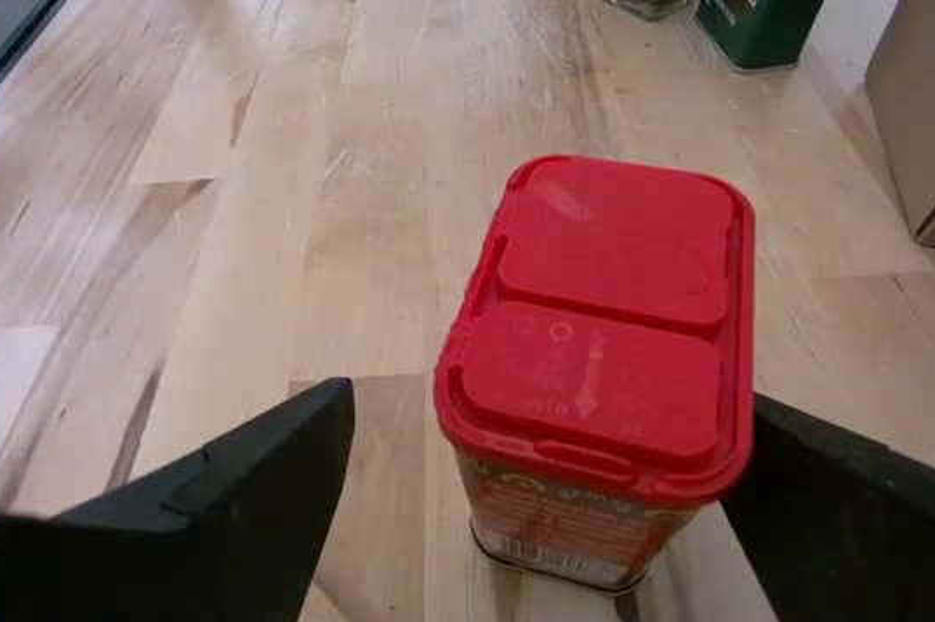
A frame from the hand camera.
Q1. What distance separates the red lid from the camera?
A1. 3.2 inches

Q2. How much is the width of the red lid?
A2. 1.8 inches

